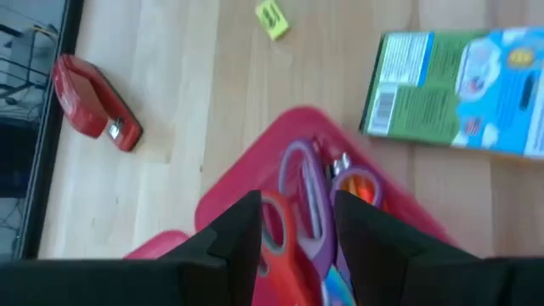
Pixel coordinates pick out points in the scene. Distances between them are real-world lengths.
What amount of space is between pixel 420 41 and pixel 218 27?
21.0cm

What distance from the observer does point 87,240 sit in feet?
1.147

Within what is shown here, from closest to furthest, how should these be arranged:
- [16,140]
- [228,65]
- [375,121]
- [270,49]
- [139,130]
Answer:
1. [375,121]
2. [270,49]
3. [228,65]
4. [139,130]
5. [16,140]

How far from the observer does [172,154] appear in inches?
11.88

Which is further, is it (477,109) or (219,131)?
(219,131)

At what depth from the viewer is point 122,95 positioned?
0.363 metres

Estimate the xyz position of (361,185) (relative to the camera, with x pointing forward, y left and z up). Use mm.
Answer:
(188, -60, -20)

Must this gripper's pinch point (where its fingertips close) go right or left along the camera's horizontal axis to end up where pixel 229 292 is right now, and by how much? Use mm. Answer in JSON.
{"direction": "left", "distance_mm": 20}

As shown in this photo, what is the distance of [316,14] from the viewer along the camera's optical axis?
0.244 m

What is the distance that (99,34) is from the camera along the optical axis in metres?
0.417

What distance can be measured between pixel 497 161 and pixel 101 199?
40.5 centimetres

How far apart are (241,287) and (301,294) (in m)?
0.133

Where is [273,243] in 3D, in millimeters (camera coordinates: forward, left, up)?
(200, 1, -64)

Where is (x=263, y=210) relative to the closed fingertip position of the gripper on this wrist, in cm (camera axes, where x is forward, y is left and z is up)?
(9.4, 1.8, -2.1)

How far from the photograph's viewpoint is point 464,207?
17.2 centimetres

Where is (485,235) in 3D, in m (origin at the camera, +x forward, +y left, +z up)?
(0.165, -0.128, -0.048)

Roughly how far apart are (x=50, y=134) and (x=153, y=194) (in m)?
0.253

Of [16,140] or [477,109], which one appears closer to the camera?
[477,109]

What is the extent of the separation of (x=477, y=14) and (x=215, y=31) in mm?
236

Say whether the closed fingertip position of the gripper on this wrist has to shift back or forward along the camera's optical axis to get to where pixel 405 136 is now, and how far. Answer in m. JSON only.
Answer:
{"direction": "forward", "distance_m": 0.060}

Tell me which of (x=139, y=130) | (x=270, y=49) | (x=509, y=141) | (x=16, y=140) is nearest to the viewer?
(x=509, y=141)

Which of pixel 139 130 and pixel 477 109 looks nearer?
pixel 477 109

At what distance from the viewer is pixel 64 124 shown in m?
0.426

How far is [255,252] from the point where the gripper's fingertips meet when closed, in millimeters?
29

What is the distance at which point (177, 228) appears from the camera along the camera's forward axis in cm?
28.1

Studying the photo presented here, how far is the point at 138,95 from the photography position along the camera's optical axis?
34.6 cm

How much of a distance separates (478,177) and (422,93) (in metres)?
0.064
